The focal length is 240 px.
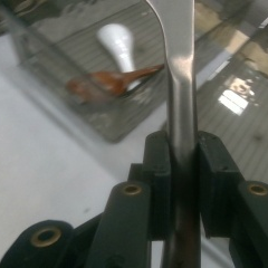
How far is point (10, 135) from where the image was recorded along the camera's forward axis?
241 mm

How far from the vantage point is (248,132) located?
0.279 metres

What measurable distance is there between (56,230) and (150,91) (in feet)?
0.581

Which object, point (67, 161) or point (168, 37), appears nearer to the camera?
point (168, 37)

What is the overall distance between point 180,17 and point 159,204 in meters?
0.075

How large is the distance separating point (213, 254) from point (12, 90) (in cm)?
25.4

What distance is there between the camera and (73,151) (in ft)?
0.789

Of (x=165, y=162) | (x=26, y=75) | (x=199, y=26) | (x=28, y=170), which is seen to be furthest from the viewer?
(x=199, y=26)

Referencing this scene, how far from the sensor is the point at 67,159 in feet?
0.774

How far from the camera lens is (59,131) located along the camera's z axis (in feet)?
0.820

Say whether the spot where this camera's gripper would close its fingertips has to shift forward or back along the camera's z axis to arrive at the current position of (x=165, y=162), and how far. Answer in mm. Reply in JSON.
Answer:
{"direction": "back", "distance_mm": 31}

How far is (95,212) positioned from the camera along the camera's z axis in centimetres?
21.4

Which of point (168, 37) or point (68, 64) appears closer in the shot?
point (168, 37)

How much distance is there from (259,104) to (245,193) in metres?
0.284

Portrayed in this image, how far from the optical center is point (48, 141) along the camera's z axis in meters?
0.243

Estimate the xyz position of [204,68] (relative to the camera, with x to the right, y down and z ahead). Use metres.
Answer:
(0.097, -0.089, 0.323)

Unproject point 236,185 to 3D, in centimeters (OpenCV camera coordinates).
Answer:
(3.0, 1.5, 6.8)

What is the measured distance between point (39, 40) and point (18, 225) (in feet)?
0.492

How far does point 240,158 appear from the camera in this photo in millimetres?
260

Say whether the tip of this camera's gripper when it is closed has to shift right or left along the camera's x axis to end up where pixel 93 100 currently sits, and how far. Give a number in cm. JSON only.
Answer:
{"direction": "left", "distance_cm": 5.5}

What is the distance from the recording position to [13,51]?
29.4 cm

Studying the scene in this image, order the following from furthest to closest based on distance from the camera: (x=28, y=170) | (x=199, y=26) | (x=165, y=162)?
(x=199, y=26), (x=28, y=170), (x=165, y=162)

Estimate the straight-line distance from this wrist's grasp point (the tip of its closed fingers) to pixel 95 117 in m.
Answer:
0.135

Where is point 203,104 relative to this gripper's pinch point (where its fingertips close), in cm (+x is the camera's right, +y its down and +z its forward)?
(6.5, -4.3, 18.0)

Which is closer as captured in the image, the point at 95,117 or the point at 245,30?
the point at 95,117

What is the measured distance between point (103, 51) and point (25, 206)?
0.200 metres

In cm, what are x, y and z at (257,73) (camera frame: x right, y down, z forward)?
(17.9, -8.8, 33.4)
